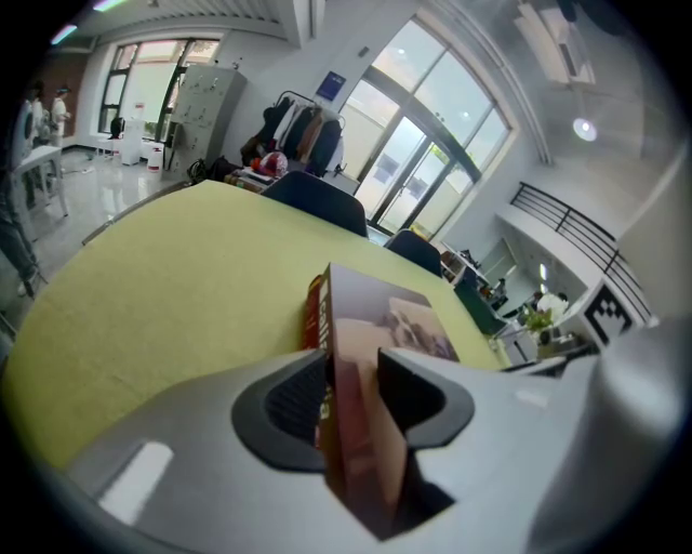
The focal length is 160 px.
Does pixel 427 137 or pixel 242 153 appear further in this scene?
pixel 427 137

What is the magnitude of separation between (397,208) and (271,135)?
285.2 cm

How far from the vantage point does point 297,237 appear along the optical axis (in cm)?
33.9

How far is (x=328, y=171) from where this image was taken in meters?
2.275

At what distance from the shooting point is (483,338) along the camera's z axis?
47.1 cm

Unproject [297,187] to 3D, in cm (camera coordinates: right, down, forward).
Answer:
(-15.7, -25.3, 46.3)

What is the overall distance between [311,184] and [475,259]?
19.877 feet

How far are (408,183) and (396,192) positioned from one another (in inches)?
13.02

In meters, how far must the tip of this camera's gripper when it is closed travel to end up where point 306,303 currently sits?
0.127

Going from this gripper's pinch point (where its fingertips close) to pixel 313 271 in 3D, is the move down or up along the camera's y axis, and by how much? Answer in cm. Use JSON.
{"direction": "up", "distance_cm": 5.0}

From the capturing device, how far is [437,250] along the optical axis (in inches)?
29.10

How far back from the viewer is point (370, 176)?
9.867 ft

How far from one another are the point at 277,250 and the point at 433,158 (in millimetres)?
3985

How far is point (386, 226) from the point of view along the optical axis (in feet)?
12.440

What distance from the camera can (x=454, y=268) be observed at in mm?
3443

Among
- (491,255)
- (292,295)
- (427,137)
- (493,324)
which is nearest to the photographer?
(292,295)

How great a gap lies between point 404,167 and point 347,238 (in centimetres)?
341.3

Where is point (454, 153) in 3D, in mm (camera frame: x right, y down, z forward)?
(2326, -2535, 2716)

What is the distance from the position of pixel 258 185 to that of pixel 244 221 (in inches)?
64.58

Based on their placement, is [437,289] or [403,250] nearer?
[437,289]

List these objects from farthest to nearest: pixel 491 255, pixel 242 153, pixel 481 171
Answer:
1. pixel 491 255
2. pixel 481 171
3. pixel 242 153

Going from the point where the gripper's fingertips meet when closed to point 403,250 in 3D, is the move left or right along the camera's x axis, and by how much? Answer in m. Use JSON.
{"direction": "right", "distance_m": 0.228}

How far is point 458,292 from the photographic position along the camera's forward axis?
2.140ft

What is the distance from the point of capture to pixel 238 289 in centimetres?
17.9

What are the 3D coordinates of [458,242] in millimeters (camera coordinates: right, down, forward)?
(3150, -740, 4068)

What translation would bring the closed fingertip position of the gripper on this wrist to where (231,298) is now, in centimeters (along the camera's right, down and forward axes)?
(-14.5, -1.9, 5.6)

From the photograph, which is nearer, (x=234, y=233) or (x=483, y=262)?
(x=234, y=233)
